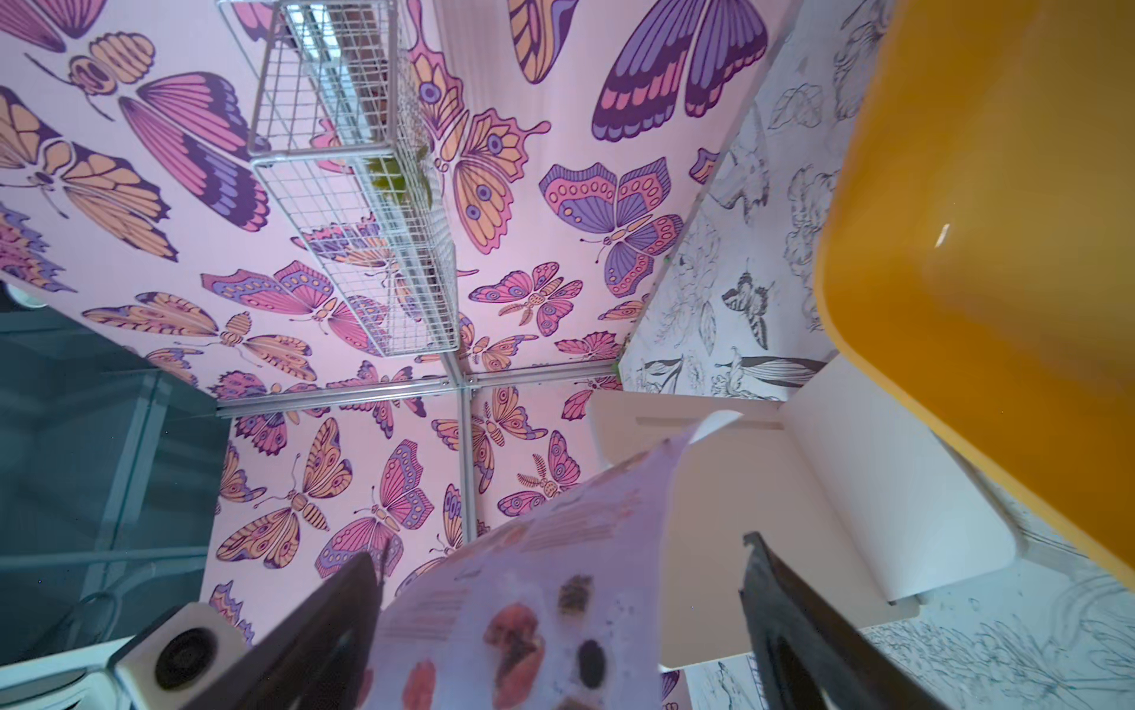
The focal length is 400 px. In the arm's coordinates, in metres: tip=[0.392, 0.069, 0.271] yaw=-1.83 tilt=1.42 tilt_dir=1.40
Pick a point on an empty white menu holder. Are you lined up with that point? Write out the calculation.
Empty white menu holder: at (798, 493)
Where the gripper would land, going straight down: right of the picture
Error right in the picture ≈ -0.131 m
Error up in the picture ≈ -0.164 m
Picture right, in the arm's axes = (cos(yaw), sin(yaw)) = (cos(-1.83), sin(-1.83)) = (-0.256, -0.967)
Picture up, in the arm's axes = (-sin(yaw), cos(yaw)) = (0.967, -0.256)
Move = error right · picture right + error up · picture up = -0.131 · (-0.256, -0.967) + (-0.164) · (0.967, -0.256) = (-0.125, 0.169) m
Target = tip + move = (0.392, 0.069) + (-0.125, 0.169) = (0.267, 0.238) m
Length of the move = √((-0.125)² + 0.169²) = 0.210 m
Lined up (within 0.02 m)? 0.210 ≥ 0.02, so no
